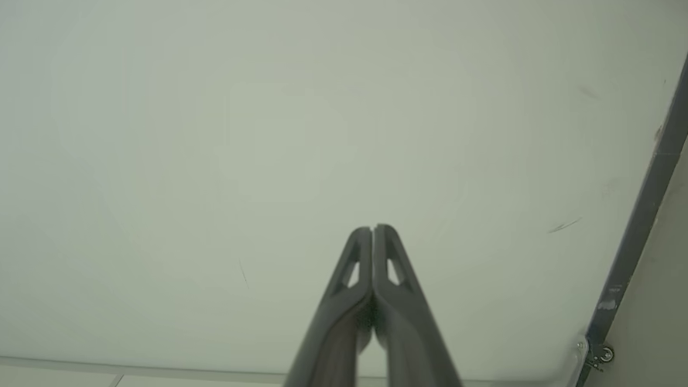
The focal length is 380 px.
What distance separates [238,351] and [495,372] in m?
0.707

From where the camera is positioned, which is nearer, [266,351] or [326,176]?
[326,176]

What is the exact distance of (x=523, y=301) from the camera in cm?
86.6

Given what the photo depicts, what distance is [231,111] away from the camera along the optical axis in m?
0.739

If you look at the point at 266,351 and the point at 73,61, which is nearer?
the point at 73,61

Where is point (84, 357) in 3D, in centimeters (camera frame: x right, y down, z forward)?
(-75.6, 47.1, 105.6)

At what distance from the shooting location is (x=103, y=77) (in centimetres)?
72.7

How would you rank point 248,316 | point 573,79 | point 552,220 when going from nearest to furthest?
point 573,79 → point 552,220 → point 248,316

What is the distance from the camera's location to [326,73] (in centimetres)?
69.9

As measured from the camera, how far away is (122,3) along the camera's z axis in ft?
2.210

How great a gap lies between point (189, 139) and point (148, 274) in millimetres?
372

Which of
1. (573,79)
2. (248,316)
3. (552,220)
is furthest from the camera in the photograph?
(248,316)

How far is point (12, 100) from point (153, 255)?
1.282 feet

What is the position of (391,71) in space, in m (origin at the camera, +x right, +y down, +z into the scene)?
(0.082, -0.206, 0.691)

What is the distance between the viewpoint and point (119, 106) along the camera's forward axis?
0.746 m

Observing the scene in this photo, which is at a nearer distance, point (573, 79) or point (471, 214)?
point (573, 79)

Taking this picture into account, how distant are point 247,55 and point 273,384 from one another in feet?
2.702

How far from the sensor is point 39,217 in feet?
2.835

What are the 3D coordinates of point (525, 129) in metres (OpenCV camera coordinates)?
(0.331, -0.116, 0.712)

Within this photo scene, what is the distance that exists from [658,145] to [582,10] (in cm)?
29.3

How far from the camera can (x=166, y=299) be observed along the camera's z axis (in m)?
0.940

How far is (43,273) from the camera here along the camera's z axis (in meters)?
0.934

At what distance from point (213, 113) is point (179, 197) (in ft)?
0.668
